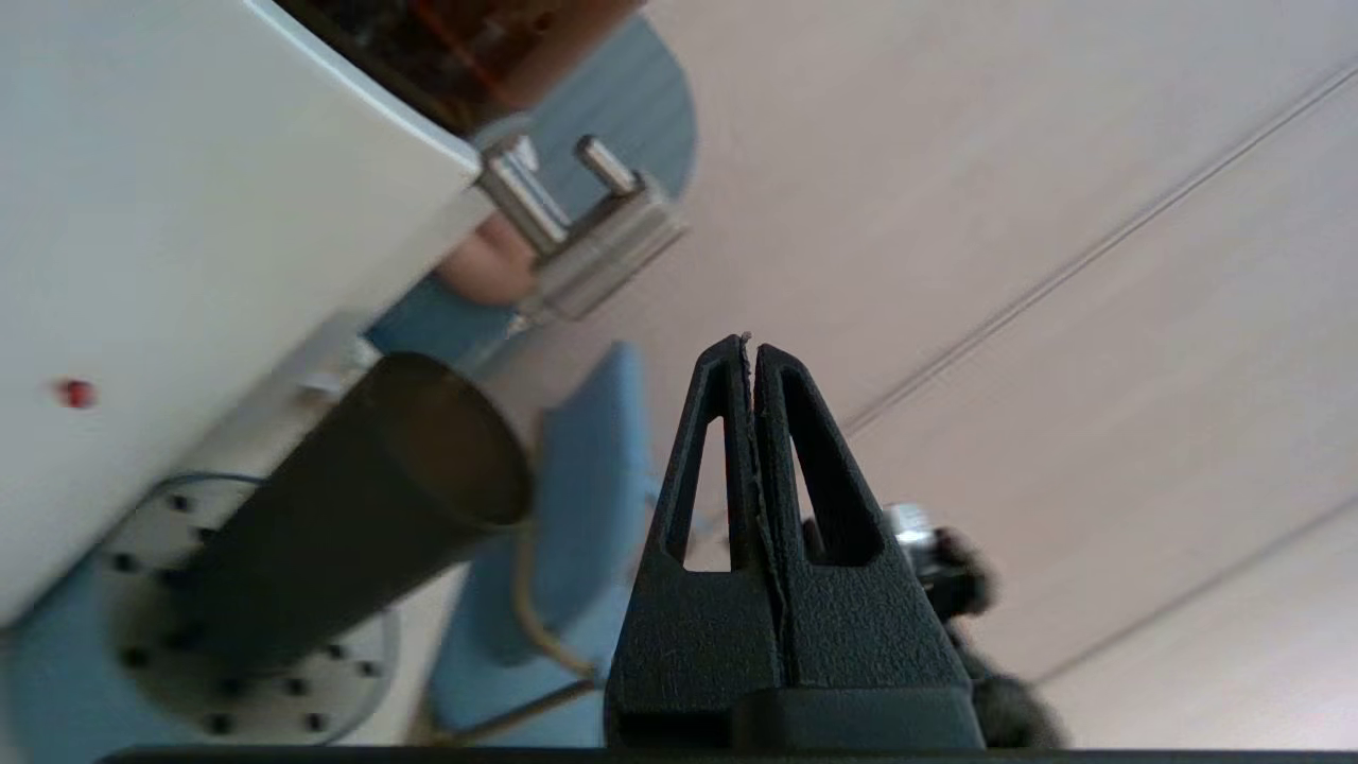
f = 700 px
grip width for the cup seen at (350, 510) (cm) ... 7
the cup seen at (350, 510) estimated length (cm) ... 14
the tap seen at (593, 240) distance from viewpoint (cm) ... 22
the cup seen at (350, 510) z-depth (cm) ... 23
